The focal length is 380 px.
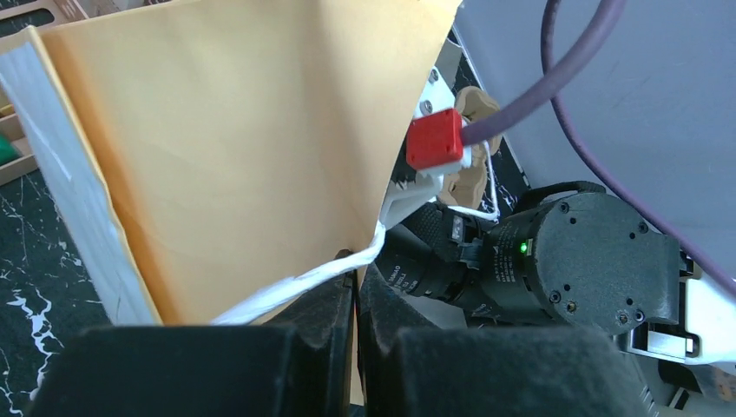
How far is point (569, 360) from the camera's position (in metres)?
0.031

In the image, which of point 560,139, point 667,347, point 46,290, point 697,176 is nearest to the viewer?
point 667,347

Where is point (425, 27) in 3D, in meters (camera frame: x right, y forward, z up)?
(0.022, 0.130, 0.064)

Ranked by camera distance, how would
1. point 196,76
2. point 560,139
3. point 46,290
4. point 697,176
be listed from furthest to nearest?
1. point 560,139
2. point 697,176
3. point 46,290
4. point 196,76

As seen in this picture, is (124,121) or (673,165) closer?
(124,121)

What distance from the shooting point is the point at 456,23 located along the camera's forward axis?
2.314ft

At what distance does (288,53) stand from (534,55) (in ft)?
2.040

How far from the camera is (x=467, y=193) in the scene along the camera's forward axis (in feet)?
1.961

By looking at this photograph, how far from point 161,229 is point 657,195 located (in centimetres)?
71.8

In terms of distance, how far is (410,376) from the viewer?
33 mm

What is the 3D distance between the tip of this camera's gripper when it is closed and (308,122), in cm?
5.9

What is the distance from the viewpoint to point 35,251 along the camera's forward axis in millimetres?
366

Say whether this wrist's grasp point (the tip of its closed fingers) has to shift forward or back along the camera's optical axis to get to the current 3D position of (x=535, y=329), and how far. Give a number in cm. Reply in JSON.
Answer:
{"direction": "back", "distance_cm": 11.6}

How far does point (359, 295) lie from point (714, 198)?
2.260 ft

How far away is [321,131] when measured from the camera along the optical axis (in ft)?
0.509

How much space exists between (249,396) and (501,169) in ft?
2.382

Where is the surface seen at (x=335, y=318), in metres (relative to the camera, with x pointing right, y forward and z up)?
(-0.006, 0.081, -0.023)

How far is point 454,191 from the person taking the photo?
619 mm

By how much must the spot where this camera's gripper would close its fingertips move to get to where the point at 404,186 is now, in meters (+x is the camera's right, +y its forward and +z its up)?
(0.021, 0.010, 0.029)

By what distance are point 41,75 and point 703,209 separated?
77.6 cm

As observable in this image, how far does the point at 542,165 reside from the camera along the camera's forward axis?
2.374 feet

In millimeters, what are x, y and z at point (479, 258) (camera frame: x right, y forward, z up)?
(65, 206, -25)

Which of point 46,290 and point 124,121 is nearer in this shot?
point 124,121

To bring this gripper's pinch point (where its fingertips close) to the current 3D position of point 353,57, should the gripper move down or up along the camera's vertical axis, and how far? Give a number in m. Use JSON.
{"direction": "up", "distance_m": 0.074}

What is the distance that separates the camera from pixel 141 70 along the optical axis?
15.9 cm

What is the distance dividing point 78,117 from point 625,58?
0.663 meters

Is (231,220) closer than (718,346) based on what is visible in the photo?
Yes
